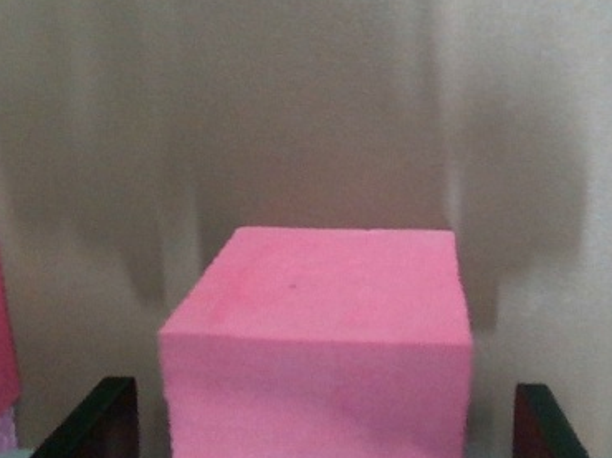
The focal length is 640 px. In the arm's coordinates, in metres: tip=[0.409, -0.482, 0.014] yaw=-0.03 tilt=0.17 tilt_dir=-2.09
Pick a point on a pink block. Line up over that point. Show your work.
Pink block: pixel (316, 349)
Spot straight below the gripper: (327, 416)
Error right in the image ≈ 0.004 m
Error up in the image ≈ 0.039 m
Image right, in the arm's axes = (cos(yaw), sin(yaw)) = (cos(-0.03), sin(-0.03)) = (1.000, -0.030)
Image up, in the arm's axes = (-sin(yaw), cos(yaw)) = (0.030, 1.000)
Move = error right × image right + error up × image up = 0.004 × (1.000, -0.030) + 0.039 × (0.030, 1.000) = (0.005, 0.039) m
New position = tip + move = (0.409, -0.482) + (0.005, 0.039) = (0.414, -0.443) m
Distance to move = √(0.005² + 0.039²) = 0.039 m
Already lined up (within 0.02 m)? 0.039 ≥ 0.02, so no
